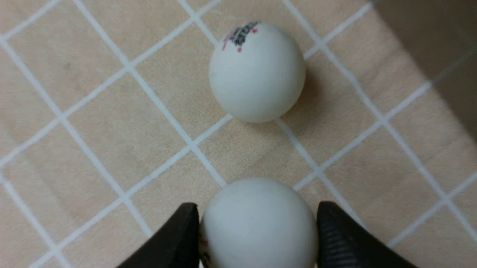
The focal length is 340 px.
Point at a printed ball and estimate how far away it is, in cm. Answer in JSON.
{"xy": [257, 72], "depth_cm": 12.5}
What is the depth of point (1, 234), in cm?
15.5
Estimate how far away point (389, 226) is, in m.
0.16
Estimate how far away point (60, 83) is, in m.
0.16
